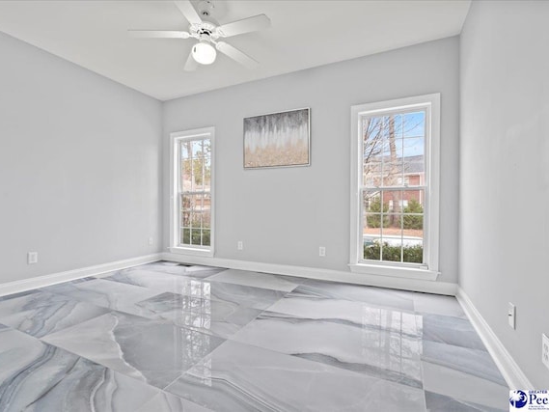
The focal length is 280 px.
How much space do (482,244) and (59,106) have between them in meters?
4.68

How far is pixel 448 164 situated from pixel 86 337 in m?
3.71

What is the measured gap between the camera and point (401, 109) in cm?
336

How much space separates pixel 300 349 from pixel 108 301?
203cm

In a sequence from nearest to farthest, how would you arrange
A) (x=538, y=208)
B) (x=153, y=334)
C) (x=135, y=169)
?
(x=538, y=208), (x=153, y=334), (x=135, y=169)

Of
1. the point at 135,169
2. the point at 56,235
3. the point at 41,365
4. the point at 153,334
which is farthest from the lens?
the point at 135,169

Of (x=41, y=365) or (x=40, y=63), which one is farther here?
(x=40, y=63)

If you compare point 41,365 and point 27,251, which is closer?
point 41,365

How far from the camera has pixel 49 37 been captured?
2.99 meters

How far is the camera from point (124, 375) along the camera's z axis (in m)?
1.57

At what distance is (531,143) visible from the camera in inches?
57.0

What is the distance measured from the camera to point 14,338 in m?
1.98

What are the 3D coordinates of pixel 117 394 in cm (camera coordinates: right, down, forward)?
(-81, 96, 142)

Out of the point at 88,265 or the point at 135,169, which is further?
the point at 135,169

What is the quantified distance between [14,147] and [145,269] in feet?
7.11

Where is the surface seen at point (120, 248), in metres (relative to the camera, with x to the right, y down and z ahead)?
(-2.34, 0.64, 4.19)

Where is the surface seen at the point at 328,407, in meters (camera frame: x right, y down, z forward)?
(0.26, 0.96, 1.35)

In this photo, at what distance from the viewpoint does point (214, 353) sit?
1834 mm

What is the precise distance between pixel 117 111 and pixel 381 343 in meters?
4.44

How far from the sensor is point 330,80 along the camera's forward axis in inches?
144

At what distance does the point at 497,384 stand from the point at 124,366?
211 cm

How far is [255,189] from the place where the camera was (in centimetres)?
415

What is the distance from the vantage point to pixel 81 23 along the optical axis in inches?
110
